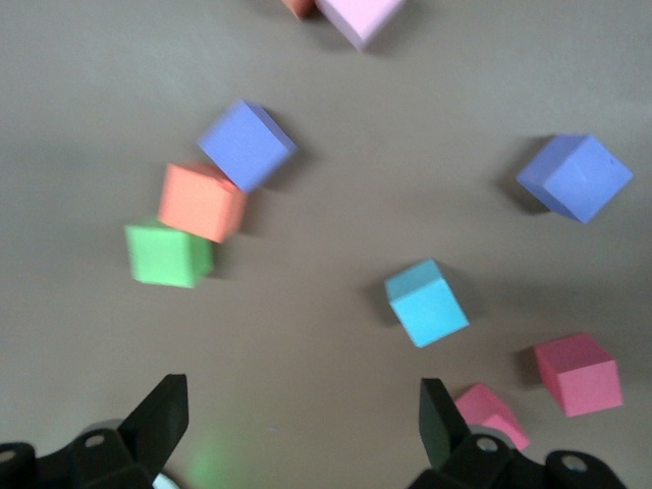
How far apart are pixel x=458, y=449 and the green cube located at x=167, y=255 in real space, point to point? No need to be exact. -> 36 cm
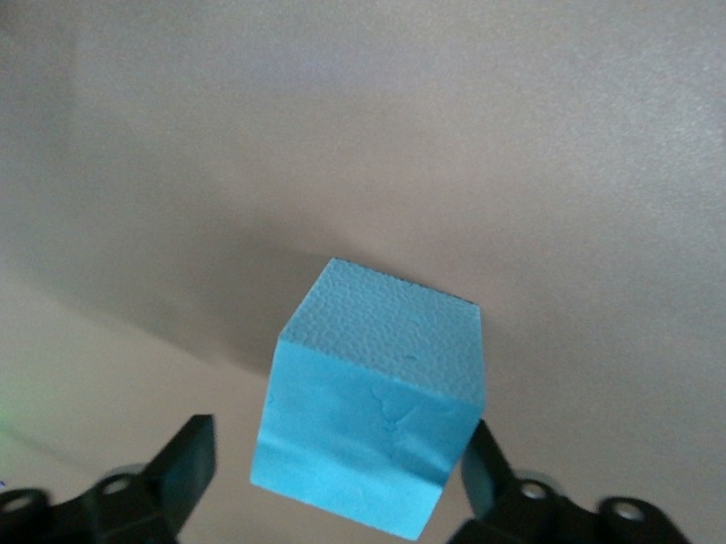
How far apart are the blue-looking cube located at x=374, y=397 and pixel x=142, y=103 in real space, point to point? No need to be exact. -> 13 cm
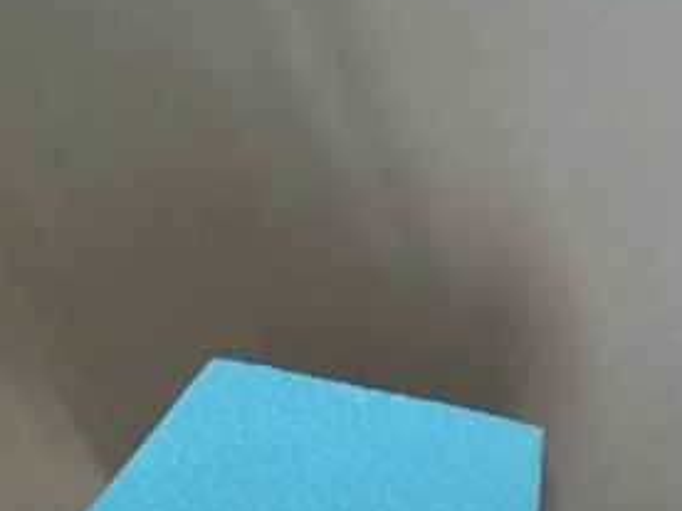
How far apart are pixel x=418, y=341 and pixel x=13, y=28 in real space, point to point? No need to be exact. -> 10 cm
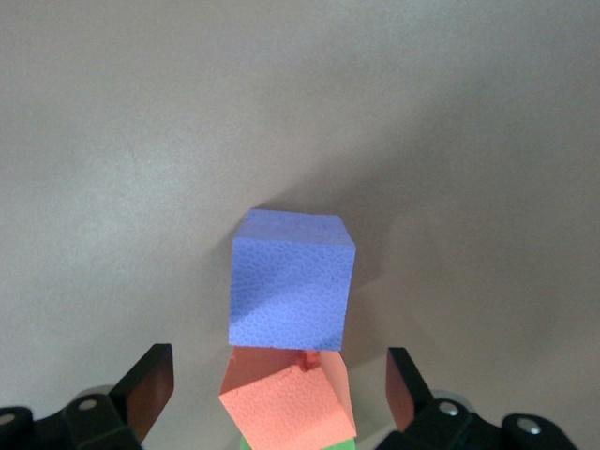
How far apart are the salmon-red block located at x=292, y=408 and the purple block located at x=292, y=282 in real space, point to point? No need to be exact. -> 8 cm
